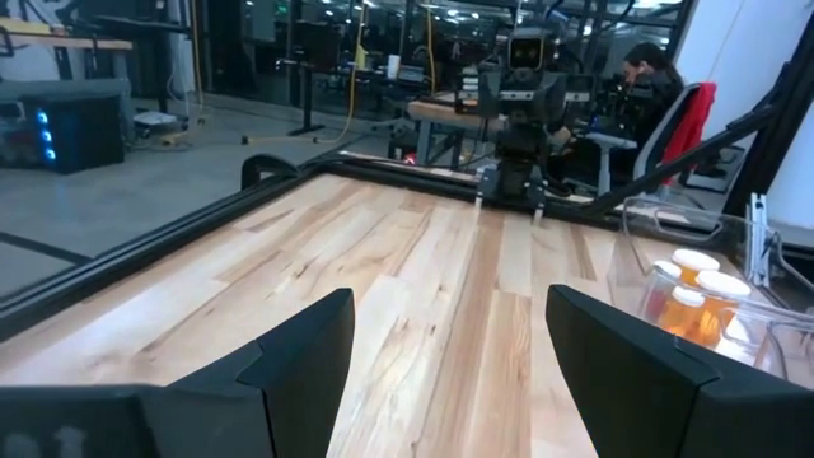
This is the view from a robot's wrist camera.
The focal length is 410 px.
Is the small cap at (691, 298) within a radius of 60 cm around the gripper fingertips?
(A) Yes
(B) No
(A)
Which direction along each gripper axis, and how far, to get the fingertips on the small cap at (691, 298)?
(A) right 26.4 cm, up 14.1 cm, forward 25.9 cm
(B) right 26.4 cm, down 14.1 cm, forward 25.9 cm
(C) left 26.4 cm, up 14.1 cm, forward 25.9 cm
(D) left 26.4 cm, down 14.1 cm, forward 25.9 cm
(B)
